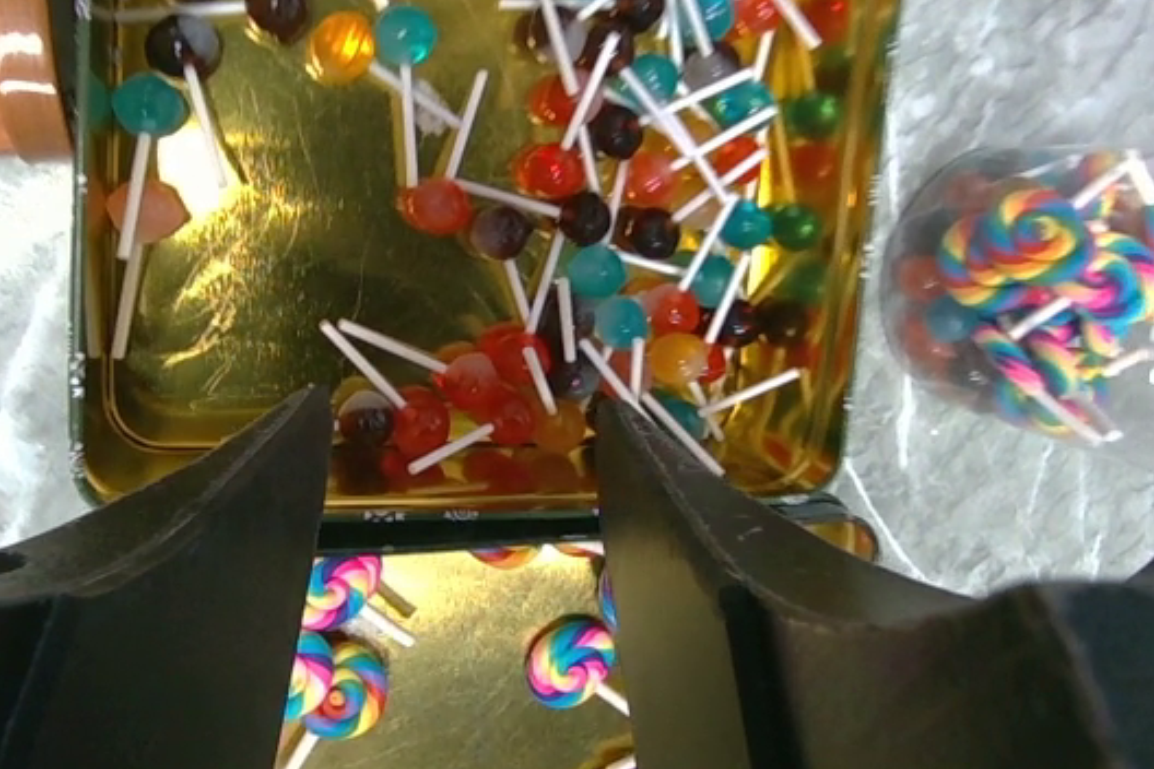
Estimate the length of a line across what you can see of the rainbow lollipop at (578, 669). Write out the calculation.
Actual size ≈ 2.6 cm
Opposite edges: (578, 617), (578, 704)
Size in pixels = 704 − 617 = 87 px
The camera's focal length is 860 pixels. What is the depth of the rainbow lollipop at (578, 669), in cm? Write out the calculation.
Distance from the camera = focal length × actual size ÷ size in pixels = 860 × 2.6 ÷ 87 = 25.7 cm
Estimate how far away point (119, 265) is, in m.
0.19
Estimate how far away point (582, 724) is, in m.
0.25
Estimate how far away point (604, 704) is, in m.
0.25
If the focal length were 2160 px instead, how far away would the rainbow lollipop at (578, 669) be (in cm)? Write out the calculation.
Distance from the camera = focal length × actual size ÷ size in pixels = 2160 × 2.6 ÷ 87 = 64.6 cm
